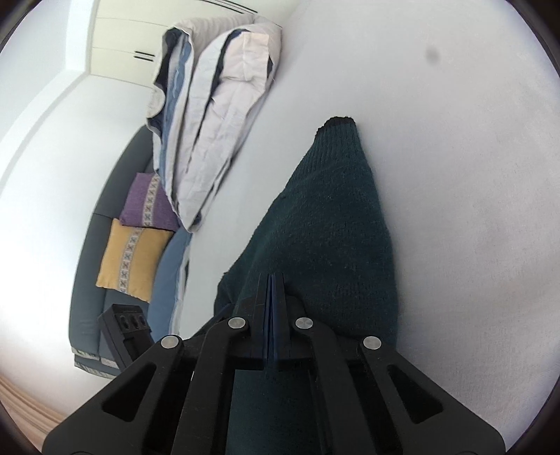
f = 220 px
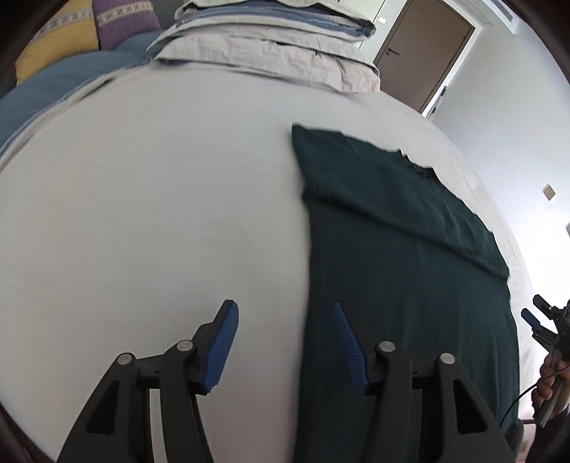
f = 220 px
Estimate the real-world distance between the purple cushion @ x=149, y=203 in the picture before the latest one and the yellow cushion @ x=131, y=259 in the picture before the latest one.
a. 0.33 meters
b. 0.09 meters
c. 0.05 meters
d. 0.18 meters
a

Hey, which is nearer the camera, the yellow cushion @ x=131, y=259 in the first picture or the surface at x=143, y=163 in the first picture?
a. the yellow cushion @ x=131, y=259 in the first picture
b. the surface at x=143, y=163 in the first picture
a

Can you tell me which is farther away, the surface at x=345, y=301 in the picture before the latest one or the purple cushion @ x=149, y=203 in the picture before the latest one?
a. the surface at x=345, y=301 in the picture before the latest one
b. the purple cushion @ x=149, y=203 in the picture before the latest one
b

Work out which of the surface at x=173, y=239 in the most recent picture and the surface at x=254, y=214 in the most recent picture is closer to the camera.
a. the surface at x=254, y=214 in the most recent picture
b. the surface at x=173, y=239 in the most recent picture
b

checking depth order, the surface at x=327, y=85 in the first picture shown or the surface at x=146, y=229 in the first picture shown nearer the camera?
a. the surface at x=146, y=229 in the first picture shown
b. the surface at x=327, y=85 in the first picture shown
b

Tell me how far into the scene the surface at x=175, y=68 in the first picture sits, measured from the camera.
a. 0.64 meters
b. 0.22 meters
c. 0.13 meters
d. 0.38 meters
d

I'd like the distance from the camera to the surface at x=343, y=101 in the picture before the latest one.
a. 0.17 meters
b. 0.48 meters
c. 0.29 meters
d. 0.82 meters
a

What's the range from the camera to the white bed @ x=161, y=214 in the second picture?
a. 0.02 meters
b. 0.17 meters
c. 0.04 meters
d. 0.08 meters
b

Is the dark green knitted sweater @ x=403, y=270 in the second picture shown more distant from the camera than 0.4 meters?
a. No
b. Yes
a

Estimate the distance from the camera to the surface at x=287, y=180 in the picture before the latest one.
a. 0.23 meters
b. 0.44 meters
a

